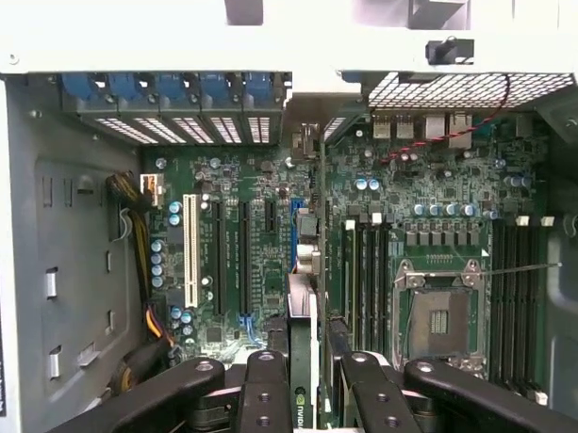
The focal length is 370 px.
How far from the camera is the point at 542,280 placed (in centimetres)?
30.8

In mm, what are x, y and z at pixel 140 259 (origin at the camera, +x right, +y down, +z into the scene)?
(-112, 33, 279)

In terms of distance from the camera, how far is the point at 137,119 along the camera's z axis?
195mm

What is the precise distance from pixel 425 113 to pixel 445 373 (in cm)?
21.3

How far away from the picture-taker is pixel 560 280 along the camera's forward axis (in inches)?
11.78

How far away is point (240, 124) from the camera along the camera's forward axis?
0.216 meters

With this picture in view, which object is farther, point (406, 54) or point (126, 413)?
point (406, 54)

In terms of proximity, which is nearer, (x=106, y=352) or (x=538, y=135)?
(x=106, y=352)

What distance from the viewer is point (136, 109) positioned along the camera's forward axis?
0.180 meters

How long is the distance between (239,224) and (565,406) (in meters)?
0.294

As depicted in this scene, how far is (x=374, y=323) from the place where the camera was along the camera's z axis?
0.982 feet

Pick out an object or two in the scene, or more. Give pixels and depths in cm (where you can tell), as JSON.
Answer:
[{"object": "gpu", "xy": [305, 314], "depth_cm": 13.9}, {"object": "empty processor socket", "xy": [440, 318], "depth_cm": 30.3}, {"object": "grille", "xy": [334, 127]}]

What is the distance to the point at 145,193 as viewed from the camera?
9.90 inches

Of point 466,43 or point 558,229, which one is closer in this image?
point 466,43

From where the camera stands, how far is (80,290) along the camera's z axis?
0.199 meters

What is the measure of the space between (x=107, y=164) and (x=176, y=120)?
67 millimetres

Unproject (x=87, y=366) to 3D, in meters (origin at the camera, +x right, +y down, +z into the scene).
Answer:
(-0.113, 0.084, 0.203)

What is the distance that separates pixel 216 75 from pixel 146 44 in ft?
0.116
